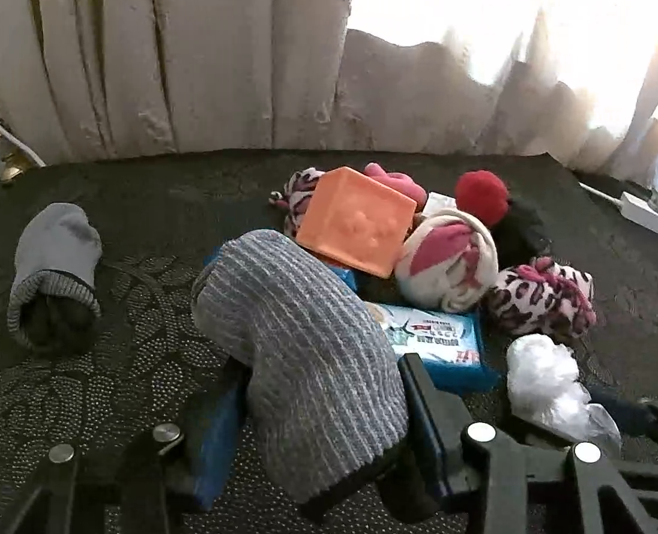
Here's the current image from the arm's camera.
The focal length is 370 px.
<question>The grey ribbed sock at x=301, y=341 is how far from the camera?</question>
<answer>around 95mm</answer>
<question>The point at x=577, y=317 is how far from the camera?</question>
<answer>around 205mm</answer>
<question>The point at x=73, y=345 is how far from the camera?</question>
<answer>around 179mm</answer>
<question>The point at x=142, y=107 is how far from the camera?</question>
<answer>around 367mm</answer>
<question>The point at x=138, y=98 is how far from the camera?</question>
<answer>around 357mm</answer>
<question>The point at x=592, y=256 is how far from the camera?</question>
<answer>around 322mm</answer>
